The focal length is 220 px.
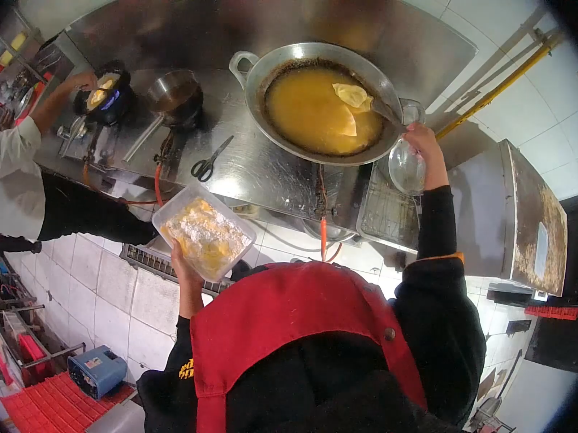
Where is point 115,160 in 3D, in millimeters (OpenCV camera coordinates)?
(-766, -252, 747)

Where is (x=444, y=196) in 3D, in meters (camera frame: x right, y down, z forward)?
(0.288, -0.038, 0.338)

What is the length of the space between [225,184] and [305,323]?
647 mm

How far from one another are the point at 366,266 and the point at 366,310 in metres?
1.287

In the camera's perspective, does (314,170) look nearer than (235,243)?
No

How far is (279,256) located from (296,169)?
720 mm

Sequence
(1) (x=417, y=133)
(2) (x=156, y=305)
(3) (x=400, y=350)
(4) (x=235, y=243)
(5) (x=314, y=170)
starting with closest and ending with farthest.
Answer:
(3) (x=400, y=350) → (1) (x=417, y=133) → (4) (x=235, y=243) → (5) (x=314, y=170) → (2) (x=156, y=305)

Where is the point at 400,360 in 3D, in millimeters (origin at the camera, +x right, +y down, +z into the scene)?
(105, 131, 155)

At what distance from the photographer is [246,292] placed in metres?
0.274

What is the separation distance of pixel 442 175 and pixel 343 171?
43.8cm

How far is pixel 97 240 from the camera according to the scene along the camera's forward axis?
124.9 cm

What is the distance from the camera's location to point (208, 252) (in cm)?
52.5

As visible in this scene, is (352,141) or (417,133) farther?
(352,141)

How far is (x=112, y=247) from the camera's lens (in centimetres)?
126.3

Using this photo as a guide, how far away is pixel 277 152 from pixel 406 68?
0.741 metres

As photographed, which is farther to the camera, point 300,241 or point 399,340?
point 300,241

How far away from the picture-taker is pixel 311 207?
2.384 feet

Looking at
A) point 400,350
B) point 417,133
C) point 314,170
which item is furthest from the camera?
point 314,170

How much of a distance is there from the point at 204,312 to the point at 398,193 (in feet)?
2.454

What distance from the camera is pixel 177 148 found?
0.739 meters

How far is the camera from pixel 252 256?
1.325 meters

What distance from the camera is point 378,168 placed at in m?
0.759

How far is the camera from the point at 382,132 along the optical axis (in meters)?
0.593
